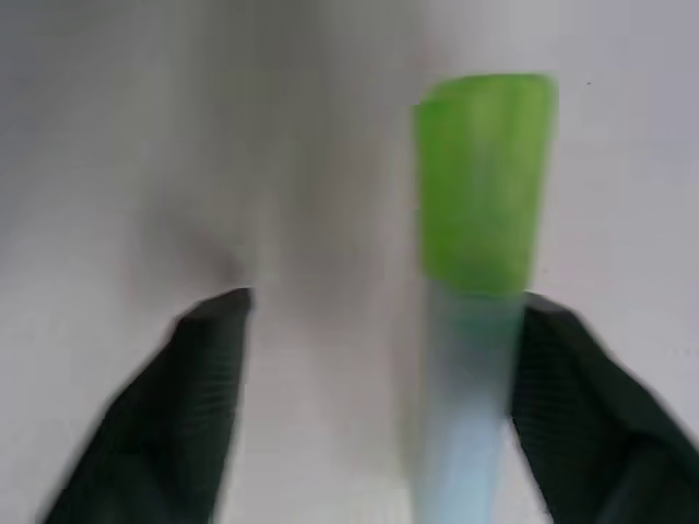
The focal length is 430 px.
The estimated depth of the marker near (482, 274) from the camera is 0.073 m.
The range from the camera to point (457, 403) is 0.085 m.
As the crow flies, the marker near (482, 274) to point (359, 235) is 0.041 m.
The 3D distance between point (481, 249) and point (526, 417) comes to 0.030 m.
In camera coordinates, point (577, 384) has a depth of 0.066 m.
The distance from the camera to point (376, 366) comes out to 0.113 m.
From the camera's viewpoint, the farther of point (359, 235) and point (526, 417) is point (359, 235).
